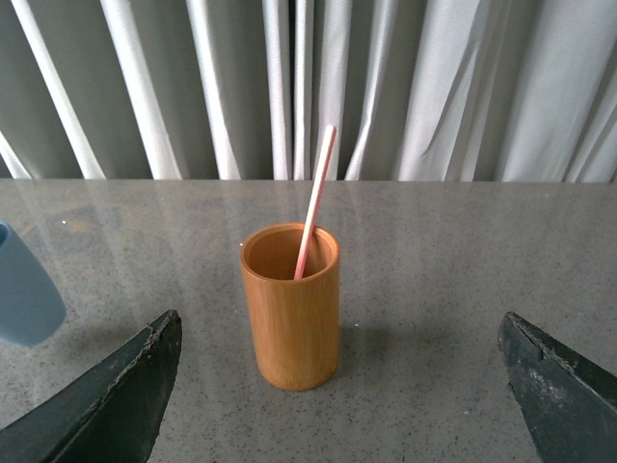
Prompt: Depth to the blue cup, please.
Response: about 319 mm

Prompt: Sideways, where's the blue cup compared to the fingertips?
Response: 240 mm to the left

